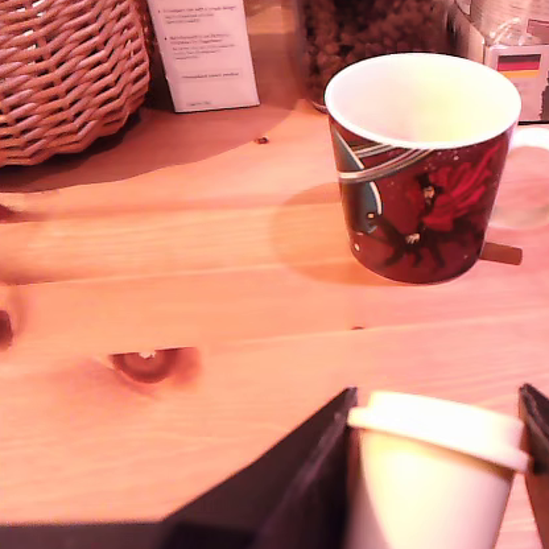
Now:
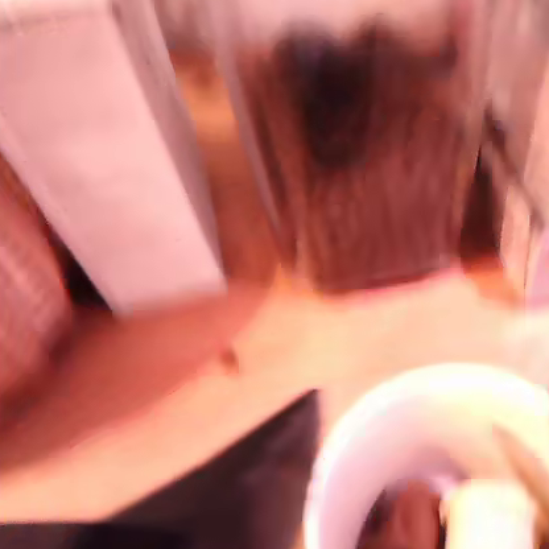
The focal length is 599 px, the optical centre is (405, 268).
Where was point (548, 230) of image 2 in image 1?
[495, 47]
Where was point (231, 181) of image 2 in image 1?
[266, 57]
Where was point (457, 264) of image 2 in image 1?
hidden
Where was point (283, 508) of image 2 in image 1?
on the gripper
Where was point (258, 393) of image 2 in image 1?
[281, 157]
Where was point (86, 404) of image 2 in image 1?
[155, 154]
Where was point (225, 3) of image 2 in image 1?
out of view
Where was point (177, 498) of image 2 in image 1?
on the gripper
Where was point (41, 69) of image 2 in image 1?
out of view
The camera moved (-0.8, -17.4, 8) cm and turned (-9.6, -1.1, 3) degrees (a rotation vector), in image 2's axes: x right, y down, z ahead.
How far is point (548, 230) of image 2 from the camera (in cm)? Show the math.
Same point in image 1: (495, 47)
Lens distortion: small
With the camera's turn undone = (495, 47) rotated by (9.6, 1.1, -3) degrees = (499, -82)
Parallax in y = -82 − 230 = -312 px
Pixels from centre = -82 − 268 = -350 px
Depth = (focal length × move down − pixels from centre × move ahead) / parallax = (599 × (-17.4) − (-350) × 8) / (-312) = (-10422.6 − (-2800)) / (-312) = -7622.6 / (-312) = 24.4 cm
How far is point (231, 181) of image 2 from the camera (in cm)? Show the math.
Same point in image 1: (266, 57)
Lens distortion: small
With the camera's turn undone = (266, 57) rotated by (9.6, 1.1, -3) degrees = (254, -55)
Parallax in y = -55 − 181 = -236 px
Pixels from centre = -55 − 268 = -323 px
Depth = (focal length × move down − pixels from centre × move ahead) / parallax = (599 × (-17.4) − (-323) × 8) / (-236) = (-10422.6 − (-2584)) / (-236) = -7838.6 / (-236) = 33.2 cm
